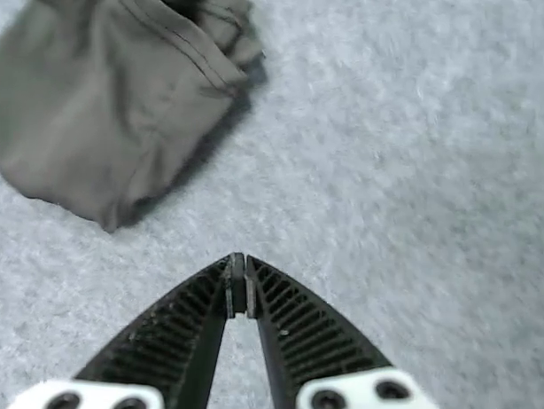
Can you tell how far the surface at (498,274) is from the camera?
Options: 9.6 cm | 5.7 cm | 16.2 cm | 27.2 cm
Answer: 27.2 cm
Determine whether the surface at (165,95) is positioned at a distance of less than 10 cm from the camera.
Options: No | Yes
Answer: No
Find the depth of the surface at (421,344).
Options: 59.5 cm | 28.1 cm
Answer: 28.1 cm
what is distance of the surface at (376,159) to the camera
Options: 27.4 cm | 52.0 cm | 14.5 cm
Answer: 27.4 cm
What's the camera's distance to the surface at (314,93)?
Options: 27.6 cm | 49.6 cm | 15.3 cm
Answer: 27.6 cm
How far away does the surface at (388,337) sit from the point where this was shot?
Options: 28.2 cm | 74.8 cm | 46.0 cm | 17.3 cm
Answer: 28.2 cm
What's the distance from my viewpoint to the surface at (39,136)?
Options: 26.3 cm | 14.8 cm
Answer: 26.3 cm
